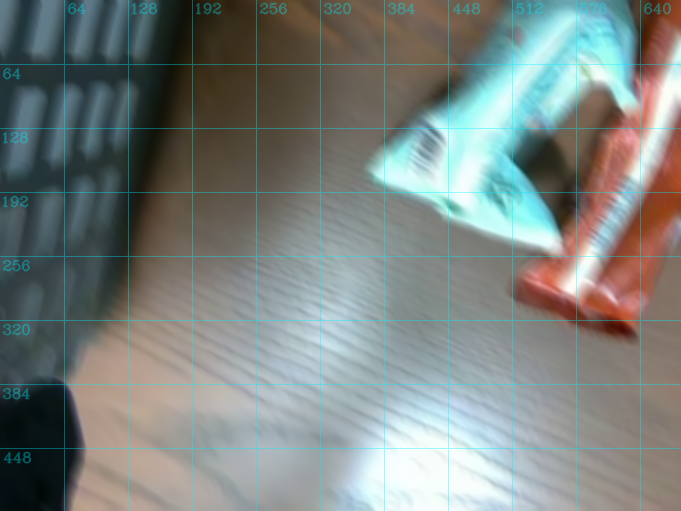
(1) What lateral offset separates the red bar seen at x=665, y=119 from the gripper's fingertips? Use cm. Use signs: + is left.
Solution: -10.7
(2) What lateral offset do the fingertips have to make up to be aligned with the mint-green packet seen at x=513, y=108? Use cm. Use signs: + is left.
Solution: -4.7
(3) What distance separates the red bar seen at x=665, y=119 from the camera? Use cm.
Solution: 25.2
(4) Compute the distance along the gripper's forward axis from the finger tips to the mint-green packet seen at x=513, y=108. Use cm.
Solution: 16.0
